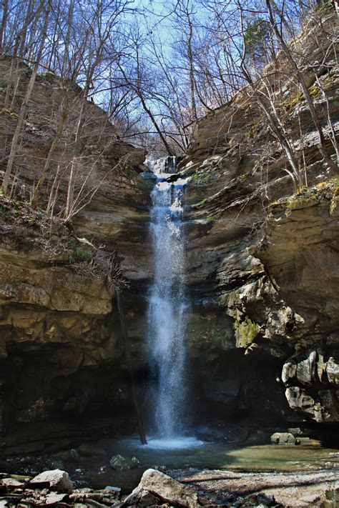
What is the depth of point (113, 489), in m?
7.527
